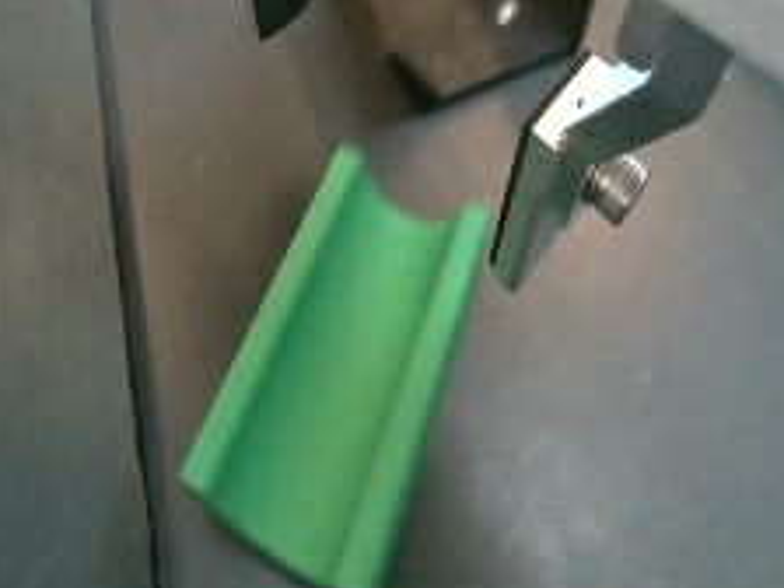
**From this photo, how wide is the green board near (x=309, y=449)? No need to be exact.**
It measures about 6 cm.

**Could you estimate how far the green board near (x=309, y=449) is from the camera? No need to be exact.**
Close to 17 cm.

